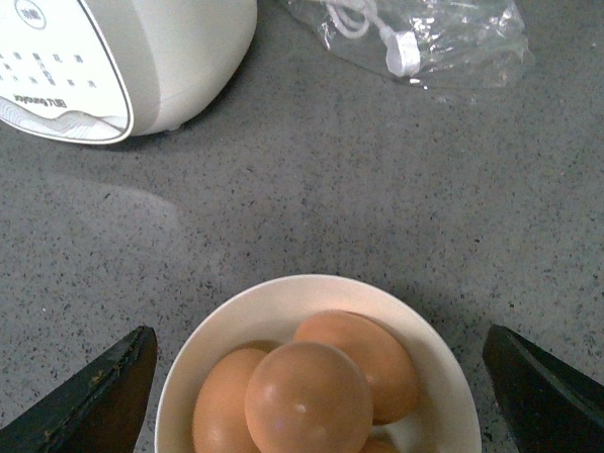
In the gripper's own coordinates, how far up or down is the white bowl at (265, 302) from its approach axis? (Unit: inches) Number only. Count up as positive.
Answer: -1.7
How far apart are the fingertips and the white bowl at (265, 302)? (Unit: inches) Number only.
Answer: 3.3
